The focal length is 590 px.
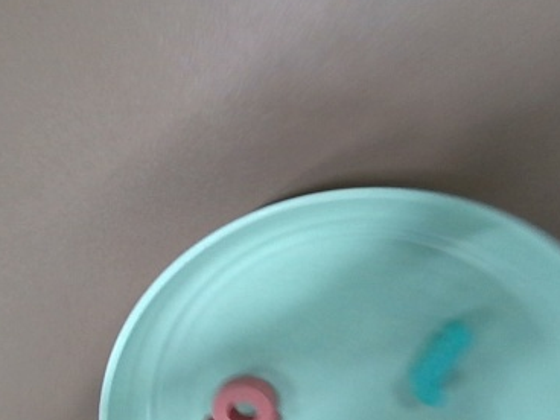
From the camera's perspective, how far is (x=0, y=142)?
0.221 meters

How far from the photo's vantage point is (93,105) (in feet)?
0.709

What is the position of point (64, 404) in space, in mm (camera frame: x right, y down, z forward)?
(-90, 81, 242)

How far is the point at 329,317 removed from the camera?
0.220 m

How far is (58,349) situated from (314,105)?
140mm

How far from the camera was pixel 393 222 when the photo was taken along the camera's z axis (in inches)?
7.92

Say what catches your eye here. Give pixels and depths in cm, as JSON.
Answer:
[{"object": "green plate", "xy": [531, 294], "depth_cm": 20.3}]

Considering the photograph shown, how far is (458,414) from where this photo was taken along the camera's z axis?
223 mm

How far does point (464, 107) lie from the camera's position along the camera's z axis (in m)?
0.206

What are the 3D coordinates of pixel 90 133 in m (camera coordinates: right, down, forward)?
(-0.068, -0.027, 0.218)

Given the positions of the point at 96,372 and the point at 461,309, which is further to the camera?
the point at 96,372

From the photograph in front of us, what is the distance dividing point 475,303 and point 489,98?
7.3 cm

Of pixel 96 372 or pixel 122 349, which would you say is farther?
pixel 96 372

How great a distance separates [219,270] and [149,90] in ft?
0.223

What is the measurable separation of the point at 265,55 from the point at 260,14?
1.3 centimetres

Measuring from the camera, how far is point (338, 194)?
0.187 meters

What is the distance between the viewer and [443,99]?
206 millimetres

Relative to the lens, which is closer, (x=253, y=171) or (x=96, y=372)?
(x=253, y=171)
